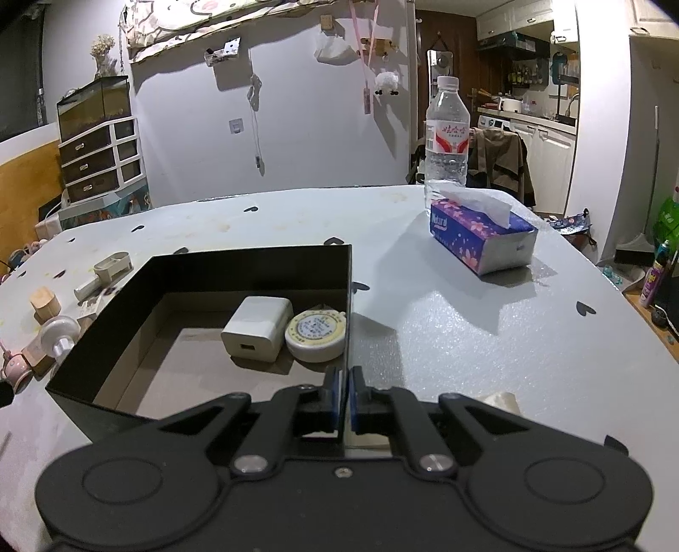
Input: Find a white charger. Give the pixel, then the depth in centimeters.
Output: x=257, y=325, 23.6 centimetres
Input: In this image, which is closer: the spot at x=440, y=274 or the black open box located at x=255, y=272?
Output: the black open box located at x=255, y=272
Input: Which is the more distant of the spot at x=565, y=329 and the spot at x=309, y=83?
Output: the spot at x=309, y=83
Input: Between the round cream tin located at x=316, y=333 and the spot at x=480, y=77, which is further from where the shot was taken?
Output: the spot at x=480, y=77
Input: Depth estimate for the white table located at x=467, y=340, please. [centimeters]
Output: 25.2 centimetres
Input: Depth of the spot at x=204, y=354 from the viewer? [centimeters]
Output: 24.9 centimetres
